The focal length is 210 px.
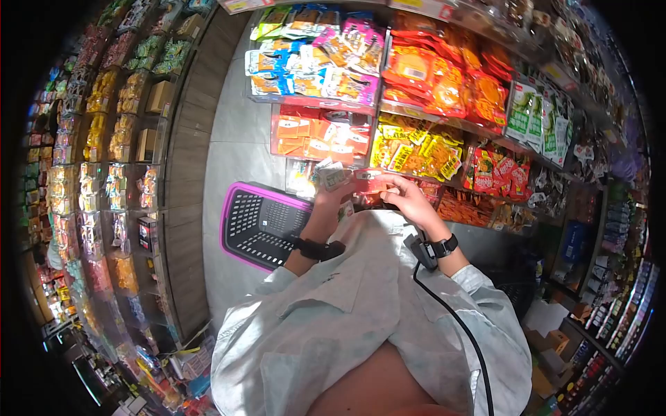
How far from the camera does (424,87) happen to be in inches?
12.75

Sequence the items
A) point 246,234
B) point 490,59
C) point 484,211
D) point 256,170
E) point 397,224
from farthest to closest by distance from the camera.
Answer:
point 256,170 → point 246,234 → point 484,211 → point 397,224 → point 490,59

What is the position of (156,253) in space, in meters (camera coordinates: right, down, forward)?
(-1.175, 0.261, 0.971)

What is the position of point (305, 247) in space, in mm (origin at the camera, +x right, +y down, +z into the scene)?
(-72, 72, 435)

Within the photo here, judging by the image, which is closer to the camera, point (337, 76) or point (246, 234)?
point (337, 76)

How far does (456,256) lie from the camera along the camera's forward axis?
38.9 centimetres

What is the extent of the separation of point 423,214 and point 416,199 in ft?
0.108

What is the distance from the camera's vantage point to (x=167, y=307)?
3.517 feet

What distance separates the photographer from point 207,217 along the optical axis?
1570mm

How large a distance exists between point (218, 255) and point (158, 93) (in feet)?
4.495

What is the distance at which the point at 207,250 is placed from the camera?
5.252ft

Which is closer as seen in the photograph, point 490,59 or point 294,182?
point 490,59

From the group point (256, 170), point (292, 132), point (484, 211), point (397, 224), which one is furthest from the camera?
point (256, 170)

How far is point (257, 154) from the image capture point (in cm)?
143.3

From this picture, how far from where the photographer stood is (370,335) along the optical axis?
7.81 inches

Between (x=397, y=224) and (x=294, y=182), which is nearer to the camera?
(x=397, y=224)

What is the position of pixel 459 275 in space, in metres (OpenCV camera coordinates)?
(0.243, 0.127, 0.372)

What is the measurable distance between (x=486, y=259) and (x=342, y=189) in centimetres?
148.8

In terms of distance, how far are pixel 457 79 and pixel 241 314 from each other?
0.594 m

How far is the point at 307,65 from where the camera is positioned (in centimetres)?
34.5

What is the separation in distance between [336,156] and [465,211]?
0.575m

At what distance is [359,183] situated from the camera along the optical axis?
1.580 feet

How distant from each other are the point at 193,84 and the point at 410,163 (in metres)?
1.551
